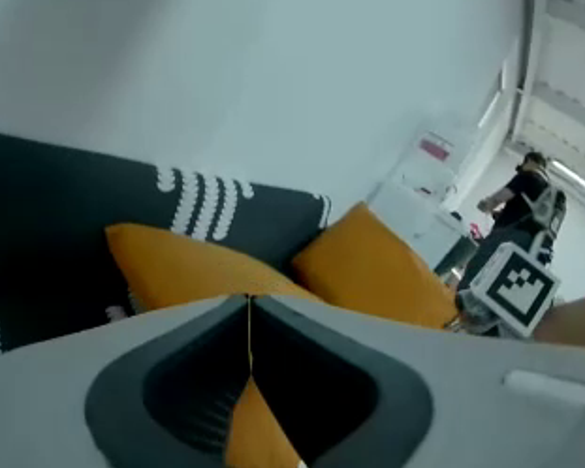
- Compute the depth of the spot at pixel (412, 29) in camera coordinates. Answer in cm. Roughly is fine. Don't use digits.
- eighty-six centimetres
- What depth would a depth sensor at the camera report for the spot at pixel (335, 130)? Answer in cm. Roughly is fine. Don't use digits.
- ninety-six centimetres
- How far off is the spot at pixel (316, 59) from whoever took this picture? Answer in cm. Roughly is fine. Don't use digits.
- sixty-eight centimetres
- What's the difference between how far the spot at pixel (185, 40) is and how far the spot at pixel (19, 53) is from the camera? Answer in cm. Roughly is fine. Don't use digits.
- seventeen centimetres
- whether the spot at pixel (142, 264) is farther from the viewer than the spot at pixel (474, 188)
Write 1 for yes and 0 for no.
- 0
